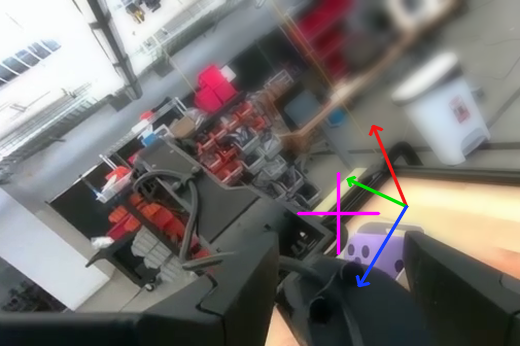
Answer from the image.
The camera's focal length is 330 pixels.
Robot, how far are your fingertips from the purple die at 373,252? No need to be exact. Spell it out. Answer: thirty-four centimetres
